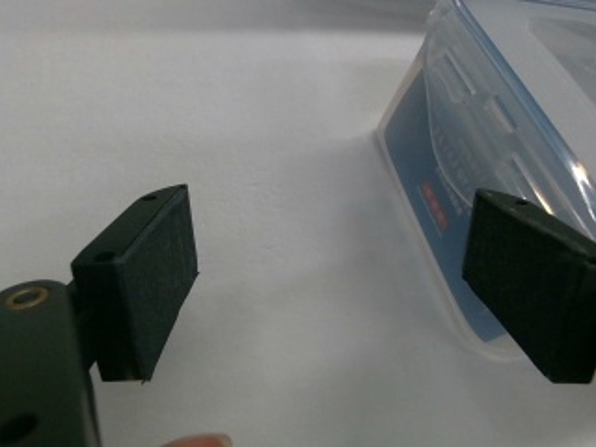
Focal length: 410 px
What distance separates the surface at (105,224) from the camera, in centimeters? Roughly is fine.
Approx. 14 cm
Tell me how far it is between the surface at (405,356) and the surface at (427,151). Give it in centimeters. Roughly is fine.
Approx. 8 cm
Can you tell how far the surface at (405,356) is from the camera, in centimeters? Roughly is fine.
Approx. 13 cm
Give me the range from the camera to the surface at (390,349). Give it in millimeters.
Approx. 135 mm
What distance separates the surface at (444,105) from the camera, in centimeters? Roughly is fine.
Approx. 15 cm
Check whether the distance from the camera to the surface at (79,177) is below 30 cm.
Yes
